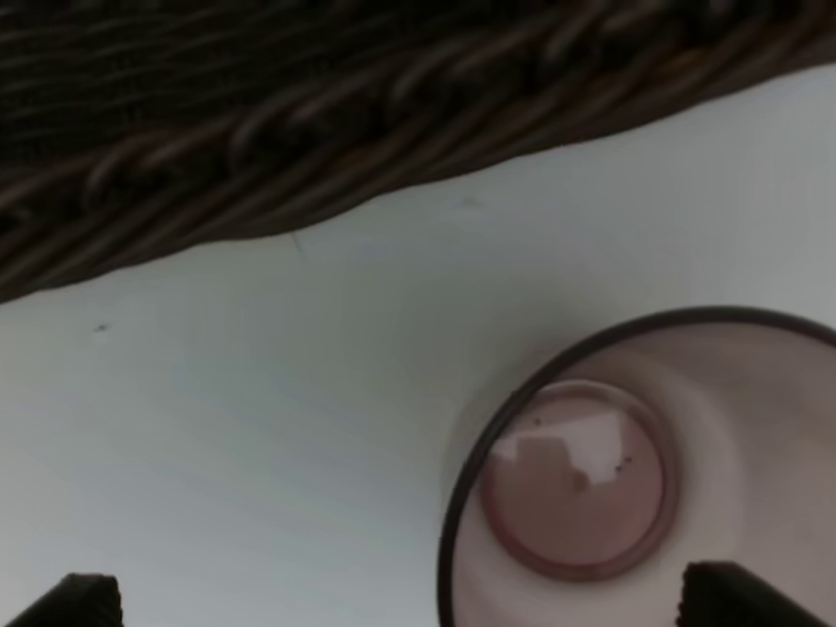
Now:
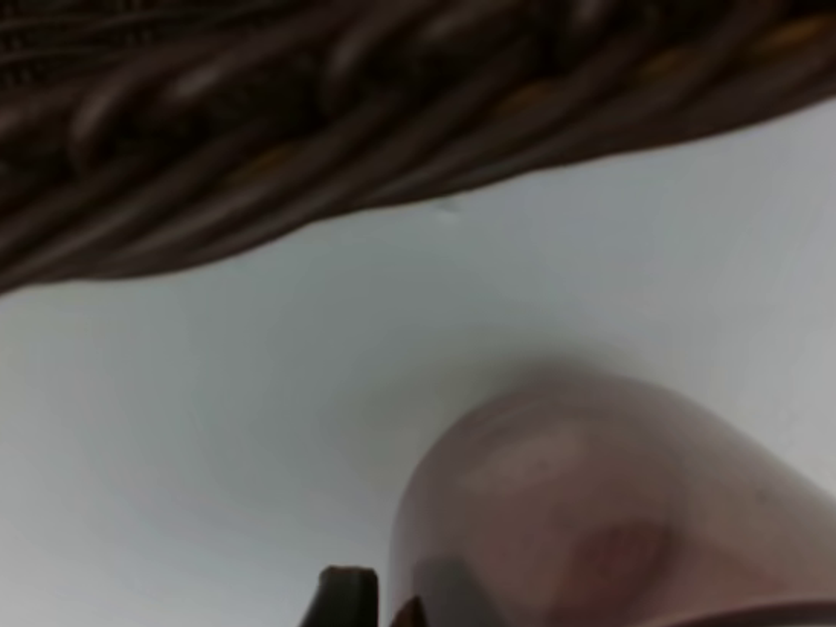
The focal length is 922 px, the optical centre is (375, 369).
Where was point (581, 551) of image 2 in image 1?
[574, 482]
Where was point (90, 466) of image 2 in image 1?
[193, 425]
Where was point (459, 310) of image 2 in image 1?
[472, 296]
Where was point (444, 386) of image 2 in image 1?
[462, 356]
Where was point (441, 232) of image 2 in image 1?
[456, 237]
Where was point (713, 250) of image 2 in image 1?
[667, 244]
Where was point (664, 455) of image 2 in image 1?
[636, 405]
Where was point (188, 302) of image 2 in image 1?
[264, 298]
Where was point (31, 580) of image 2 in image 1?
[150, 514]
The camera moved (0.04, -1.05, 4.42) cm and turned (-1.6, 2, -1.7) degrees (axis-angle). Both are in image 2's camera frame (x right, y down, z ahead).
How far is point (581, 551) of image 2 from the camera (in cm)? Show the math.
In image 1: (574, 482)
Lens distortion: small
Without the rotation = (574, 482) rotated by (1.6, -2, 1.7) degrees = (537, 461)
Parallax in y = 461 - 551 = -90 px
Pixels from centre = 461 - 369 = 92 px
Depth = (focal length * move down - pixels from centre * move ahead) / parallax = (922 * (-1.05) - 92 * 4.42) / (-90) = (-968.1 - 406.64) / (-90) = -1374.74 / (-90) = 15.3 cm
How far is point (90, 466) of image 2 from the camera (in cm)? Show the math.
In image 1: (193, 425)
Lens distortion: small
Without the rotation = (193, 425) rotated by (1.6, -2, 1.7) degrees = (158, 394)
Parallax in y = 394 - 466 = -72 px
Pixels from centre = 394 - 369 = 25 px
Depth = (focal length * move down - pixels from centre * move ahead) / parallax = (922 * (-1.05) - 25 * 4.42) / (-72) = (-968.1 - 110.5) / (-72) = -1078.6 / (-72) = 15.0 cm
